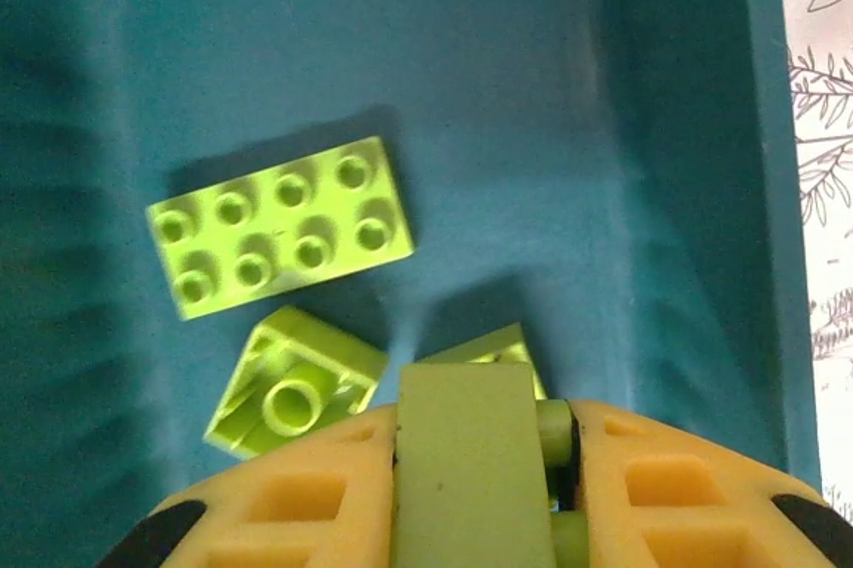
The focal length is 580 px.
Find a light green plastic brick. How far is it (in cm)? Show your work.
Pixel: (314, 219)
Opposite edges: (163, 265), (397, 194)
Size in the image = √((397 − 163)² + (265 − 194)²) = 245 px
Physical size ≈ 6.4 cm
Depth = focal length × physical size ÷ size in the image = 580 × 6.4 ÷ 245 = 15.2 cm
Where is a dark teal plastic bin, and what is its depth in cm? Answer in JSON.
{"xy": [554, 28], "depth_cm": 14.9}
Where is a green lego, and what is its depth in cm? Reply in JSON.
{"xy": [498, 346], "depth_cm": 14.4}
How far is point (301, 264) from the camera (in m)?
0.145
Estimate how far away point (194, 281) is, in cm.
14.9
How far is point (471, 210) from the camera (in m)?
0.154
